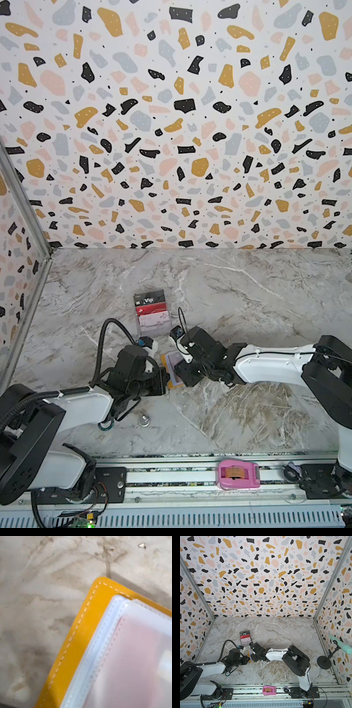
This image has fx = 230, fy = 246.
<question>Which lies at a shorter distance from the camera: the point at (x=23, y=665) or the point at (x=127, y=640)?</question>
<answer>point at (x=127, y=640)</answer>
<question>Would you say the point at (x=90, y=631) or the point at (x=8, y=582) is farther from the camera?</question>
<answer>point at (x=8, y=582)</answer>
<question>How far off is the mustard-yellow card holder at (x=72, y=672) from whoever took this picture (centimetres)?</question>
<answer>11.1</answer>
